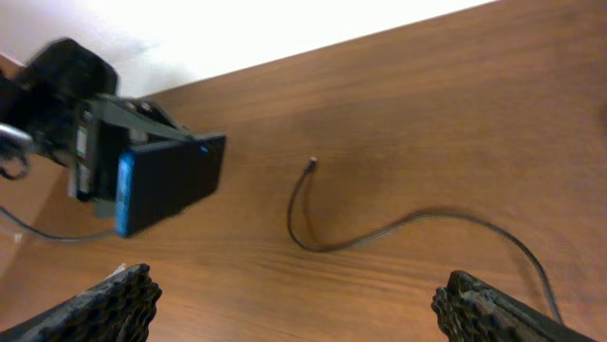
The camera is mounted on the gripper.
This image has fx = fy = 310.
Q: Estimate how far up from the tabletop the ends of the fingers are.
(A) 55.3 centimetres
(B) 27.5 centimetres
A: B
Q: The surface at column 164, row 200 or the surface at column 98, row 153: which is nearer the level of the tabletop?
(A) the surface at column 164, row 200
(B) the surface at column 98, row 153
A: A
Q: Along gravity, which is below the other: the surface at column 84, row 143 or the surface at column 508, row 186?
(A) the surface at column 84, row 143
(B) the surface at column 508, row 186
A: B
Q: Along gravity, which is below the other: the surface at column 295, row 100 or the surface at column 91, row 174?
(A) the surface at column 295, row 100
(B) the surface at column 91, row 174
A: A
